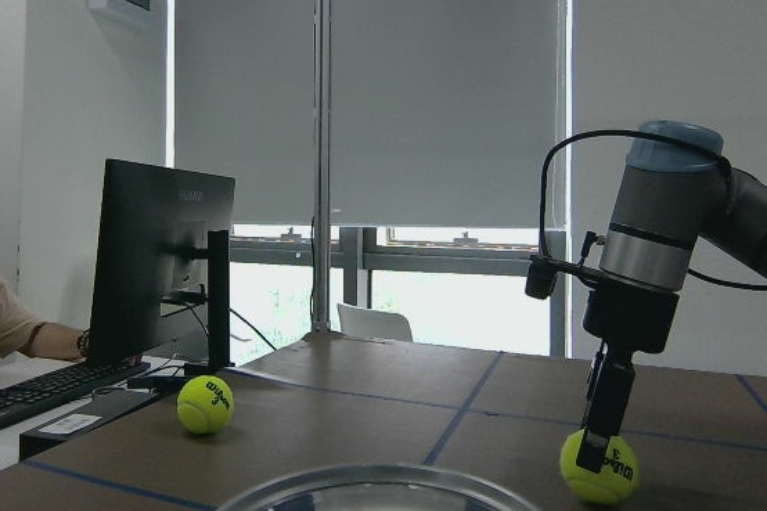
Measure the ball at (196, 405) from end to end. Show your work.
Physical size: about 6.8 cm
Edge pixels: (176, 405), (233, 405)
Apparent size = 233 - 176 = 57 px
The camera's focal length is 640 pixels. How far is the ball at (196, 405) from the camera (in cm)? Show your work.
Depth = focal length * physical size / apparent size = 640 * 6.8 / 57 = 76.4 cm
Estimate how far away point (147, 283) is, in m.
1.073
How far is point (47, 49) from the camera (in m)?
2.262
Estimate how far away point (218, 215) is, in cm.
135.9
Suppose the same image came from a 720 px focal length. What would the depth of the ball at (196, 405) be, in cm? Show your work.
Depth = focal length * physical size / apparent size = 720 * 6.8 / 57 = 85.9 cm
